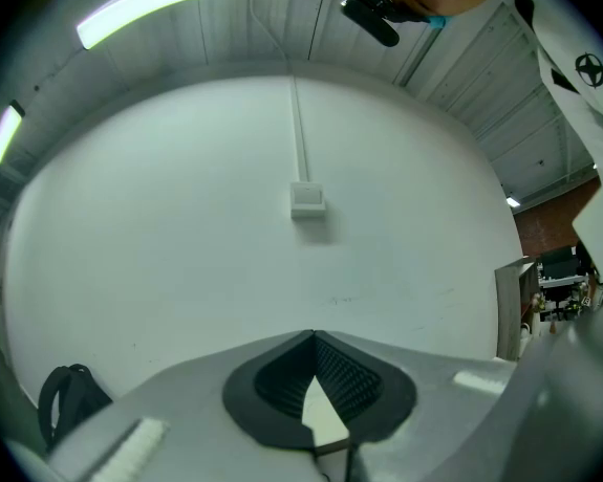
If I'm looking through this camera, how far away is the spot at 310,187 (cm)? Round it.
about 39 centimetres
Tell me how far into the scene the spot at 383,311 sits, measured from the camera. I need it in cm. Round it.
about 37 centimetres
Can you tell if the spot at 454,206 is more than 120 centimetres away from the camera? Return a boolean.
false
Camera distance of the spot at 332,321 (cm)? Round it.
about 35 centimetres
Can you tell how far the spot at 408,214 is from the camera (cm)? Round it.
about 47 centimetres
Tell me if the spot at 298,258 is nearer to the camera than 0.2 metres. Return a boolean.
false
